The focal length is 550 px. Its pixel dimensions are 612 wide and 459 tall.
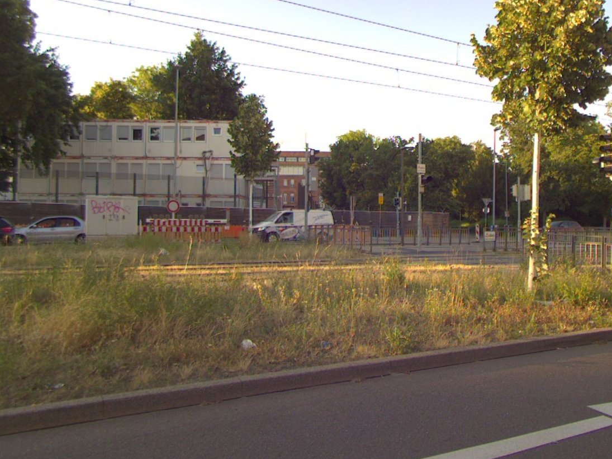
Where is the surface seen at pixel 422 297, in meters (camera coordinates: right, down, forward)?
(1.61, 0.89, 7.55)

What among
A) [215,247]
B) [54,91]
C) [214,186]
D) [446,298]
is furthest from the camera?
[214,186]

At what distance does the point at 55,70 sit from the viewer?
34.3 m

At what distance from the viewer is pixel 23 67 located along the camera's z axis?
108 ft

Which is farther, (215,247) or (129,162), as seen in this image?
(129,162)

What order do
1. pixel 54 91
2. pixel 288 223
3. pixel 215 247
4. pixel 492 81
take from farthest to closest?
pixel 54 91 > pixel 288 223 > pixel 215 247 > pixel 492 81

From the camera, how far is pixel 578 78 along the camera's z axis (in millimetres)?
8663

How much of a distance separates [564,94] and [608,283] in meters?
2.91

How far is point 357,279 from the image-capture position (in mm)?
9073

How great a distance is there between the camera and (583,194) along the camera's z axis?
59990 mm

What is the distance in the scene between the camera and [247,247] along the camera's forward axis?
1918 cm

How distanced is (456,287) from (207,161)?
123ft

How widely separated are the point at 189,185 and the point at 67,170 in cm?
943

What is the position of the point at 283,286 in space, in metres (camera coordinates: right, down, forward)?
(-0.34, 0.85, 8.68)

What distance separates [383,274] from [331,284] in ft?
4.62

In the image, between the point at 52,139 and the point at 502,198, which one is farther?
the point at 502,198

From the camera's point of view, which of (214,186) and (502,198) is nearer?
(214,186)

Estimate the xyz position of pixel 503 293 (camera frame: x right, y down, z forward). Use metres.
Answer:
(2.97, 0.93, 8.15)

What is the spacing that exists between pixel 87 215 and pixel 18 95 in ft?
51.2

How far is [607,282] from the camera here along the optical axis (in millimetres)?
8587

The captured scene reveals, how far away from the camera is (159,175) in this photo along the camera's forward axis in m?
43.6

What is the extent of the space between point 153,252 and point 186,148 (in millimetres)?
27257

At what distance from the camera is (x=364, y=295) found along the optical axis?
7.94 meters
